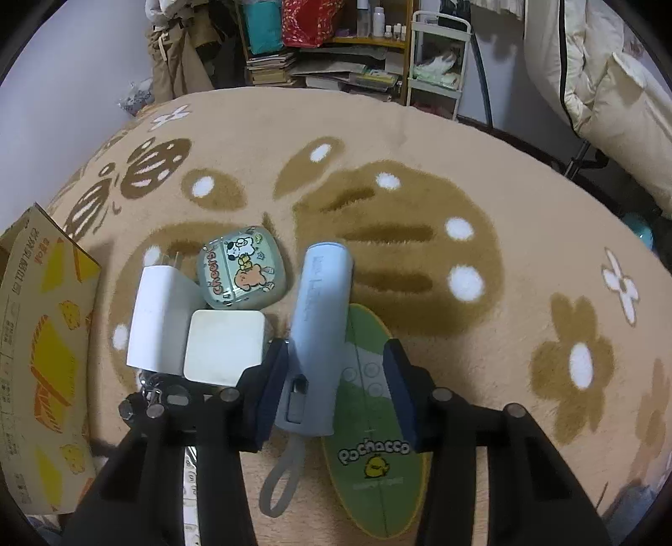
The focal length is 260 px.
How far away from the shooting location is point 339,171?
0.22 metres

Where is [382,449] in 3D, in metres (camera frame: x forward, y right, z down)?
(0.116, 0.026, 0.091)

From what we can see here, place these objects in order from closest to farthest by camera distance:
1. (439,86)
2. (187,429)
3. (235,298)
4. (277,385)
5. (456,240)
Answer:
(187,429), (277,385), (235,298), (456,240), (439,86)

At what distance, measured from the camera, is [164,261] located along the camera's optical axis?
18.7 centimetres

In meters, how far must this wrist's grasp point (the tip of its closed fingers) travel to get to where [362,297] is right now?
0.05

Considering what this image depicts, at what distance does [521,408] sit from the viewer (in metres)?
0.06

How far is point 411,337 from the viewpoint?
150 millimetres

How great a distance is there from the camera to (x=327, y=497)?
109 millimetres

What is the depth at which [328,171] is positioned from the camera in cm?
21.9

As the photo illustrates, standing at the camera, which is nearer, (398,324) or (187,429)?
(187,429)

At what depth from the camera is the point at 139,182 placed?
0.24 metres

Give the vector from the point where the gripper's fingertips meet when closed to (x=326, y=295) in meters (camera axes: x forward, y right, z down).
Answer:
(0.012, -0.005, -0.027)

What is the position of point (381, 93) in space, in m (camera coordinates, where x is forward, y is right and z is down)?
(0.820, 0.185, -0.733)

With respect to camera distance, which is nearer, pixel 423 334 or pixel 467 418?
pixel 467 418

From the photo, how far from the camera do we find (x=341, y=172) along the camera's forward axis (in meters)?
0.22

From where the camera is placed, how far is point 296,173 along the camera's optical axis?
0.726 feet

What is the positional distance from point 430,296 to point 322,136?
202mm

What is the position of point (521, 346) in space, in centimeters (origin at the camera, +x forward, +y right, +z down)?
(13.7, 12.6, 4.5)

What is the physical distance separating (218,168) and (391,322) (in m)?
0.23

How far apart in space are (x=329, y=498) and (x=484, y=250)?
199 mm

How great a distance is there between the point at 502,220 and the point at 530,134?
1.20 m

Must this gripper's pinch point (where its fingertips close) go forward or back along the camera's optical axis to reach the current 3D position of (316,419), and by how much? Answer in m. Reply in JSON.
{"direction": "back", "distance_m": 0.019}

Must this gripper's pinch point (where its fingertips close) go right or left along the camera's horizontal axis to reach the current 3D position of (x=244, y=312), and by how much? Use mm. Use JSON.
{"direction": "left", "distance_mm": 54}

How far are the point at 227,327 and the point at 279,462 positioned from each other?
8.6 centimetres

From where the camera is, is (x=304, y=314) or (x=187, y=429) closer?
(x=187, y=429)

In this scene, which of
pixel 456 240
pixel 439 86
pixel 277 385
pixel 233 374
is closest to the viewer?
pixel 277 385

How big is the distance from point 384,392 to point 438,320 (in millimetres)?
57
